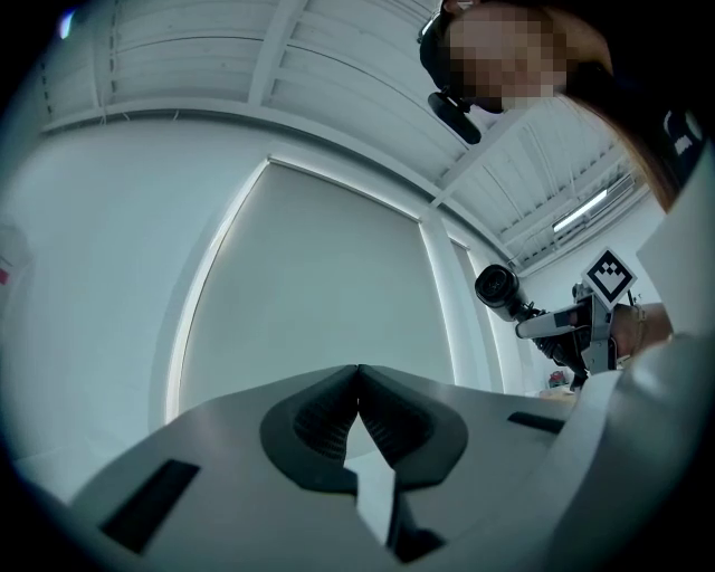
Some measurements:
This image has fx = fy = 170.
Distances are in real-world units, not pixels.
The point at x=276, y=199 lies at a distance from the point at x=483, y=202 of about 2745mm.
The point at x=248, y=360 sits 562mm from the camera.
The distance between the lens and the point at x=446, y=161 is 1532mm.
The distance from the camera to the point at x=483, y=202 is 2059mm.
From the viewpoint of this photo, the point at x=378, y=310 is 1004mm away.
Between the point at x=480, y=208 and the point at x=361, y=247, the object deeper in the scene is the point at x=480, y=208.
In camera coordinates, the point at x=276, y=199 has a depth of 970mm.
